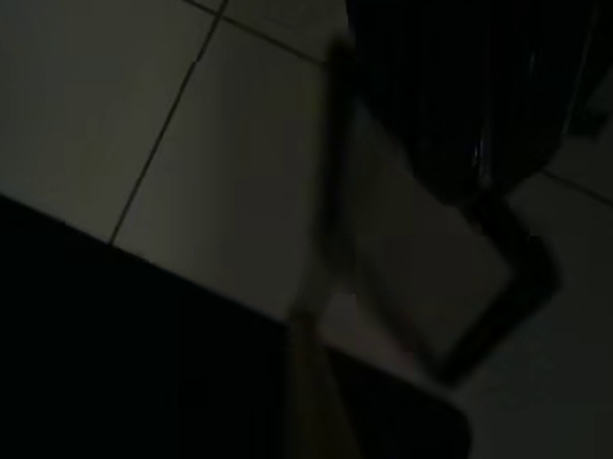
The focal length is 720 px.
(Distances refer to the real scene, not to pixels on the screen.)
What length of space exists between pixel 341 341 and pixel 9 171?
1.118 ft

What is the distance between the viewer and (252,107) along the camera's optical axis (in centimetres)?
66.8

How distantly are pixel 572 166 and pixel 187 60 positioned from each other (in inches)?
14.15

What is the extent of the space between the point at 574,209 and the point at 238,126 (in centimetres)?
31.3

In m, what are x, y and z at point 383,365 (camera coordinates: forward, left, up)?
(0.656, -0.072, -0.126)

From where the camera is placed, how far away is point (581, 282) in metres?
0.626

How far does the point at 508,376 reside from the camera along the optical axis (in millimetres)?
641

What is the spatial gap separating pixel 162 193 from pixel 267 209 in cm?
9.7

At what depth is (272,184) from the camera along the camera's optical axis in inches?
26.19

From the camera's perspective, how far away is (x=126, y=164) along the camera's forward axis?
0.687 meters

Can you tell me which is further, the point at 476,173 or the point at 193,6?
the point at 193,6

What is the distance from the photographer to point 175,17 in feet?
2.228

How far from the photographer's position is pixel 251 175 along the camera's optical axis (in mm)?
668

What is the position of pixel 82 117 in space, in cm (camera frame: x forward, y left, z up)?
(69.2, 20.0, 10.1)

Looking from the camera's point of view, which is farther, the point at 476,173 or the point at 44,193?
the point at 44,193

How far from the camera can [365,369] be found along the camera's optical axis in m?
0.657

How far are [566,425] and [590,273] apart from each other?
0.479 ft

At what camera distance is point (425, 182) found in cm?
9.2

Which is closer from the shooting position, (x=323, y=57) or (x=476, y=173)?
(x=476, y=173)

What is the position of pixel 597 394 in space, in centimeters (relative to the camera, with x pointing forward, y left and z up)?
(62.9, -27.1, -15.3)

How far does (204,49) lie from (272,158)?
0.115 meters
